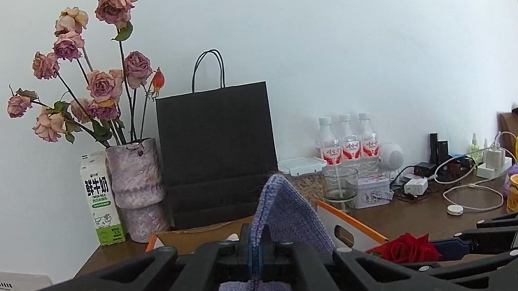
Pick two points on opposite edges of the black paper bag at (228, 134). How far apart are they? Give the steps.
Physical span: about 24.8 cm
Opposite edges: (160, 144), (271, 128)
Span in the image = sqrt((271 - 160)^2 + (144 - 128)^2) = 112 px
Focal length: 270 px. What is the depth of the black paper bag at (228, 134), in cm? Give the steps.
Depth = focal length * physical span / span in the image = 270 * 24.8 / 112 = 59.8 cm
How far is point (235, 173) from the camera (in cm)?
59.2
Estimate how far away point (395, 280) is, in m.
0.073
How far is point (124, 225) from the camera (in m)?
0.625
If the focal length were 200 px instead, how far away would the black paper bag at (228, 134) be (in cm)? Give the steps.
Depth = focal length * physical span / span in the image = 200 * 24.8 / 112 = 44.3 cm
